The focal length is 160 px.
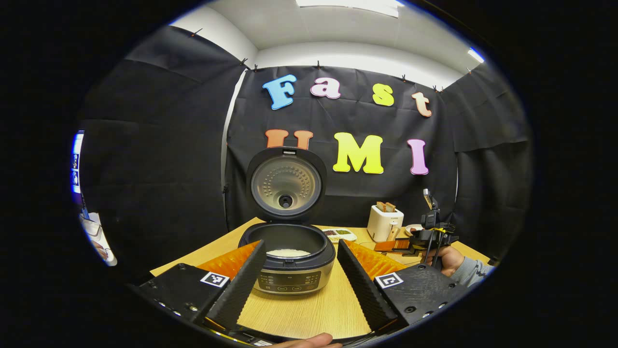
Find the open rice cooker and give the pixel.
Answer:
(289, 261)

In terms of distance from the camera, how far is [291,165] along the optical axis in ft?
1.31

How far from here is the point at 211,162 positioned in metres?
0.90

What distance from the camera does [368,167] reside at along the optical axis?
0.90 m

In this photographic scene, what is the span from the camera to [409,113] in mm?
845

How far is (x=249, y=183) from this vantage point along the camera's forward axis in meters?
0.39

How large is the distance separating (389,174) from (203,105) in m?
1.32

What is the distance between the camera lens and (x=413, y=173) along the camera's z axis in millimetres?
831

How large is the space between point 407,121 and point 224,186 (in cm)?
141.8

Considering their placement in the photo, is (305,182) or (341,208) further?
(341,208)

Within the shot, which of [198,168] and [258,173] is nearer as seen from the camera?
[258,173]

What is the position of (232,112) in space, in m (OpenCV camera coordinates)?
(-0.587, -0.555, 1.009)

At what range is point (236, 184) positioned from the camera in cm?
101.3

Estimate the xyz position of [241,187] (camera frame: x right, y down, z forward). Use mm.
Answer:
(-463, 101, 1010)

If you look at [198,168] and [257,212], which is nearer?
[257,212]

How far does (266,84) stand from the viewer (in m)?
1.00

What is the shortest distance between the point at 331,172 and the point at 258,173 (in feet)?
1.98

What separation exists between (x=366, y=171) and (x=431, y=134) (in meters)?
0.61
